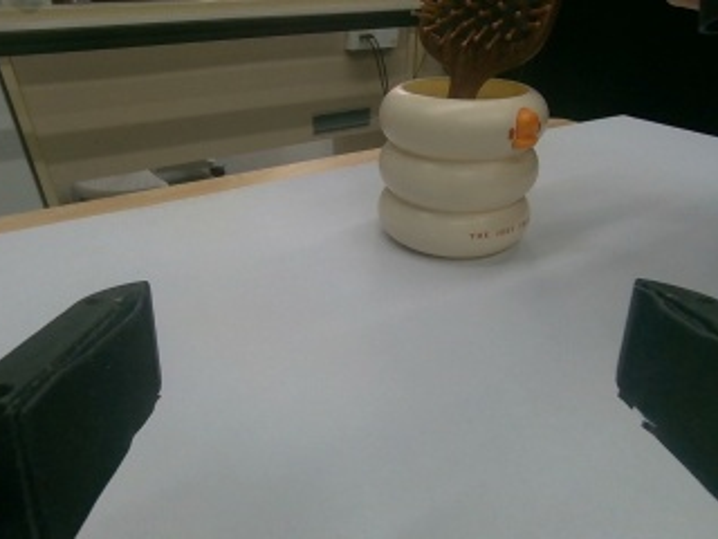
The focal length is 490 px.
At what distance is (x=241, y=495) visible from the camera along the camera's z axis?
16.8 centimetres

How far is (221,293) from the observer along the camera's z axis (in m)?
0.278

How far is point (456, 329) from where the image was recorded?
252mm

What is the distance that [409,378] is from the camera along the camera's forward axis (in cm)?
22.0

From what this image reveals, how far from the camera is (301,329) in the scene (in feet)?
0.820

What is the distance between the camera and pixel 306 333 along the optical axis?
0.247 meters

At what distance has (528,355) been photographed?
23.4 cm

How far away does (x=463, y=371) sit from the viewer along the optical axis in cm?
22.4

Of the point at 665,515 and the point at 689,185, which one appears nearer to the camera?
the point at 665,515

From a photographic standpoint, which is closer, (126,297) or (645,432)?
(126,297)

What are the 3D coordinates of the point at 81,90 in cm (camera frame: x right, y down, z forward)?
(-69.8, -45.0, 117.8)

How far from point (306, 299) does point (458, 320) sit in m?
0.084

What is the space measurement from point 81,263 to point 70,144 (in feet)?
3.706

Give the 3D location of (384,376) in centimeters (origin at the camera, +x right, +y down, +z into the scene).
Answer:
(1.1, 4.8, 22.1)

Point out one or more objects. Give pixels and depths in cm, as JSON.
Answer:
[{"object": "cup", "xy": [456, 169], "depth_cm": 28.3}]

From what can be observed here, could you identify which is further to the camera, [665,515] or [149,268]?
[149,268]

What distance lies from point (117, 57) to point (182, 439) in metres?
1.284

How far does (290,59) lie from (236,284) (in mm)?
1296
